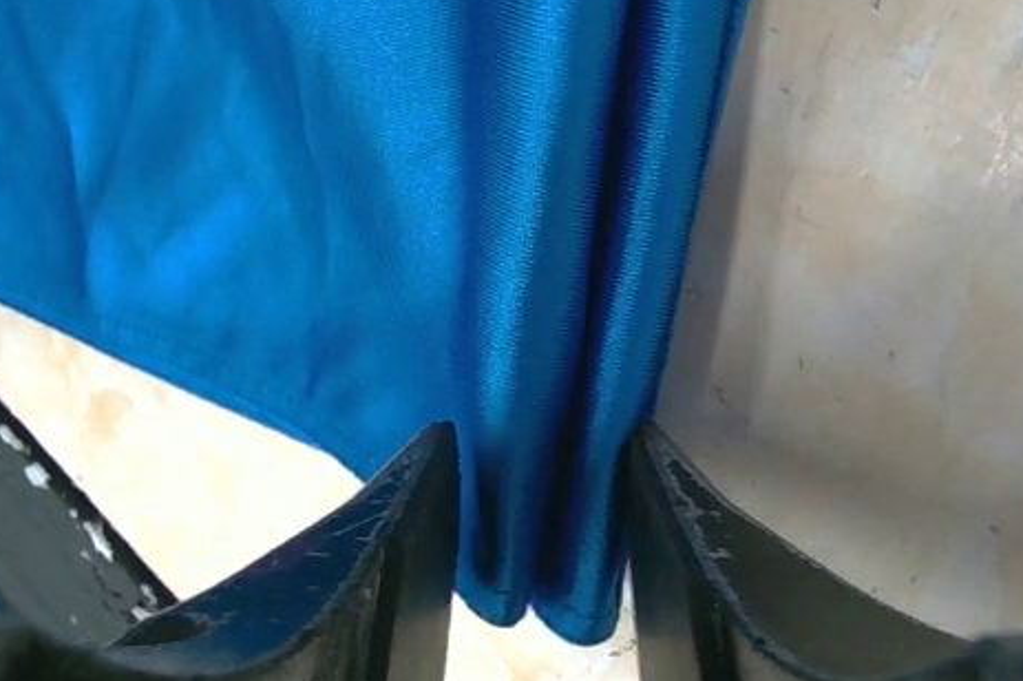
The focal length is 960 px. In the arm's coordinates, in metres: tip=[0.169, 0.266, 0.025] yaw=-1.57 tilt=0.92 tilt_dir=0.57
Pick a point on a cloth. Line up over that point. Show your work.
Cloth: at (323, 14)
Where the gripper would land: (543, 441)
Gap right in the image: about -0.055 m
Gap up in the image: about 0.070 m
Image right, in the arm's axes = (cos(yaw), sin(yaw)) = (cos(-1.57), sin(-1.57)) = (0.001, -1.000)
Image up, in the arm's axes = (-sin(yaw), cos(yaw)) = (1.000, 0.001)
Move = gap right * image right + gap up * image up = -0.055 * (0.001, -1.000) + 0.070 * (1.000, 0.001) = (0.070, 0.055) m
Goal = tip + move = (0.169, 0.266) + (0.070, 0.055) = (0.239, 0.321) m
Length of the move = sqrt(0.070^2 + 0.055^2) = 0.089 m
Lined up before the move (within 0.02 m)? 0.089 >= 0.02, so no
